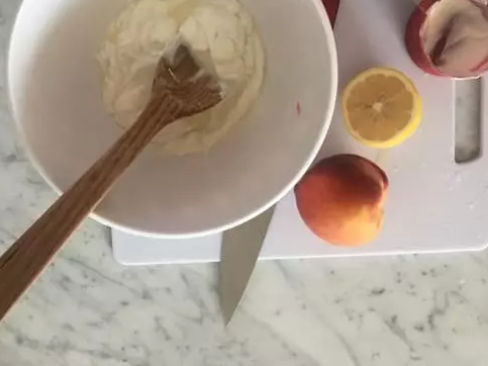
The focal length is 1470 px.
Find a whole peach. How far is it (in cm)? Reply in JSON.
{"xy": [343, 199], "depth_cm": 110.1}
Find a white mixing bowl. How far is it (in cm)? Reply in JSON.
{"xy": [78, 75], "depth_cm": 110.5}
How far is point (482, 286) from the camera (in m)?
1.16
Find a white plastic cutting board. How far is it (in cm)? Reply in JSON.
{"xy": [409, 165], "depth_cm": 114.7}
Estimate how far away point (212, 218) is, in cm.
104.5
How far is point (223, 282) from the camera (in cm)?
115.9
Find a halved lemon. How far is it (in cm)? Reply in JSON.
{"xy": [381, 107], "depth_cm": 111.5}
